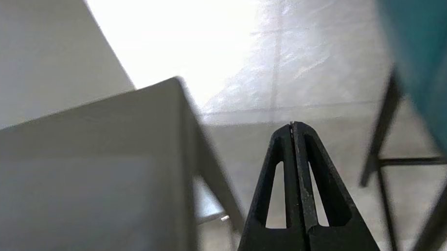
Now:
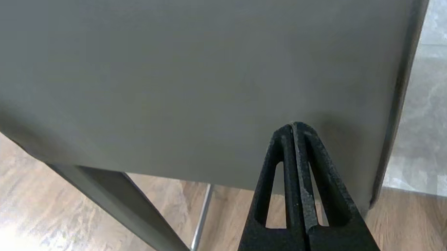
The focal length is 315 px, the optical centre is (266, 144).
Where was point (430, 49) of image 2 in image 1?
[334, 108]
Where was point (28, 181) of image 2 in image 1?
out of view
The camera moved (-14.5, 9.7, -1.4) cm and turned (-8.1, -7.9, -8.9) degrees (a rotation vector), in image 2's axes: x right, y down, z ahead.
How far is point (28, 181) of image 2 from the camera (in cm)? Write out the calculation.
Same point in image 1: out of view, so can't triangulate
Depth by eye ≈ 106.2 cm
